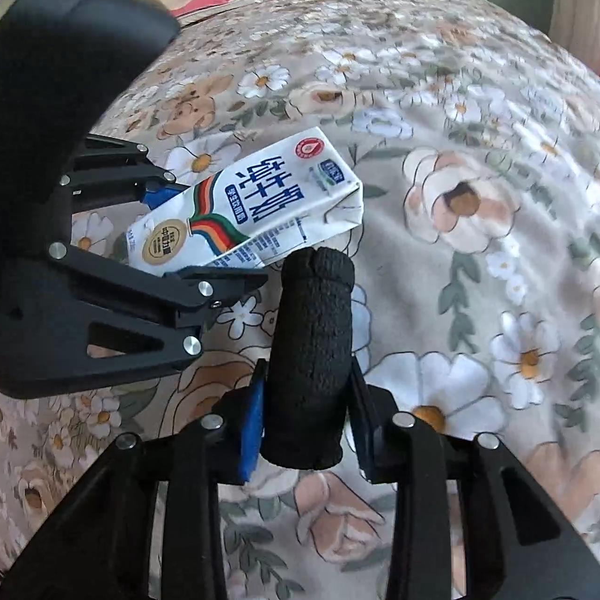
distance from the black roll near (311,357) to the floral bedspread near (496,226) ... 0.15 m
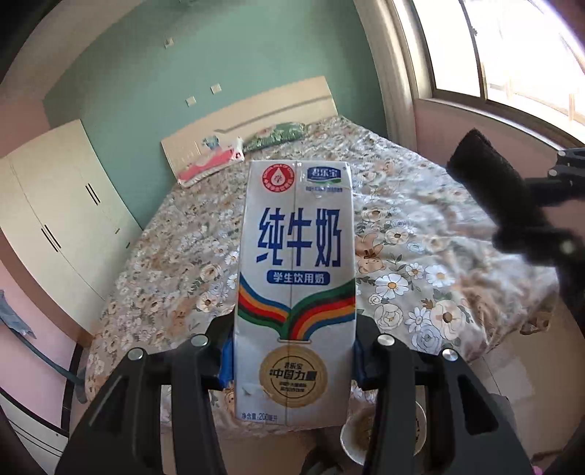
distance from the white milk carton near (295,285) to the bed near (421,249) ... 0.57 m
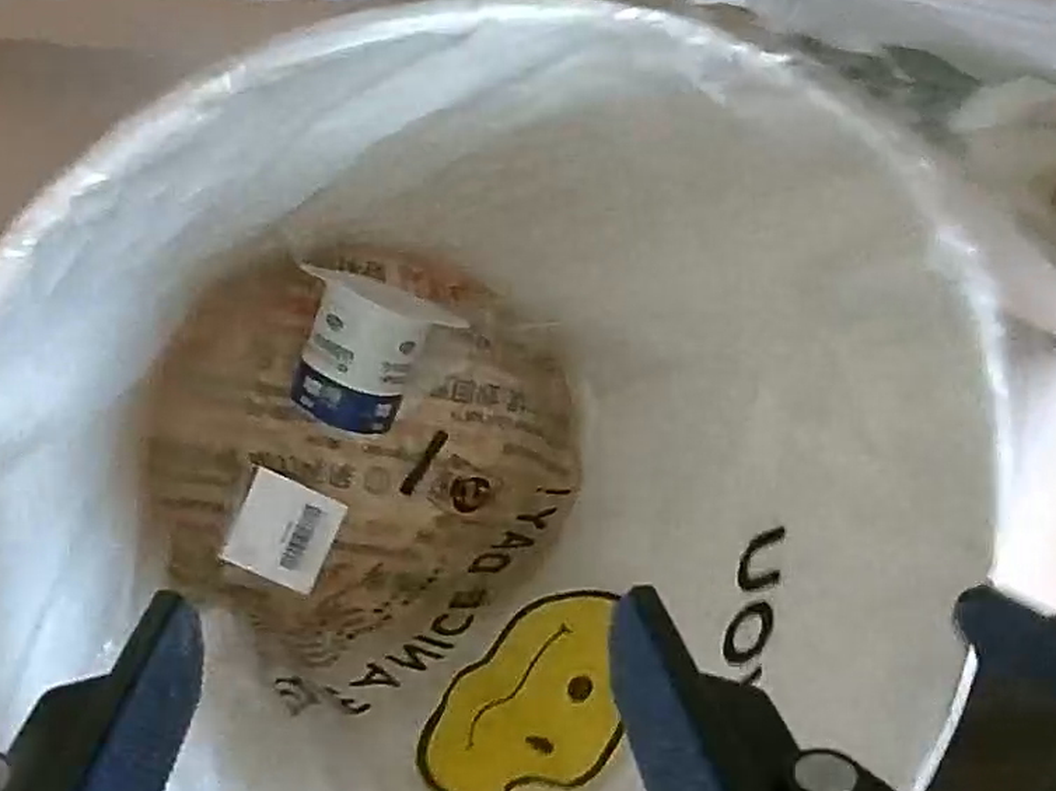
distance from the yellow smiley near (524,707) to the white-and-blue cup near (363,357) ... 0.17 m
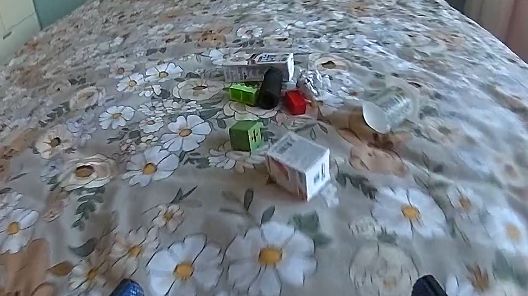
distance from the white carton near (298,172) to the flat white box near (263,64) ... 0.29 m
